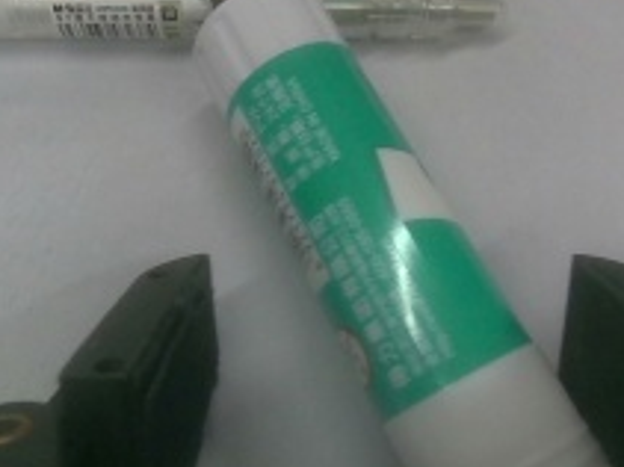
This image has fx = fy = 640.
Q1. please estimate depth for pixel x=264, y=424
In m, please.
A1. 0.105 meters

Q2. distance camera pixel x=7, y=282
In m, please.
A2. 0.111 meters

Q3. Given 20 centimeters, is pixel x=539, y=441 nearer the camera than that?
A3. yes

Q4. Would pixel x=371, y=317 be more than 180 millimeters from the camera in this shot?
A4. no

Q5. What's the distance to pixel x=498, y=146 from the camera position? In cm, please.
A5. 12.9 centimeters

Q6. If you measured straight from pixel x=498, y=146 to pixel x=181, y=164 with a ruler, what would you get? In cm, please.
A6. 6.2 centimeters

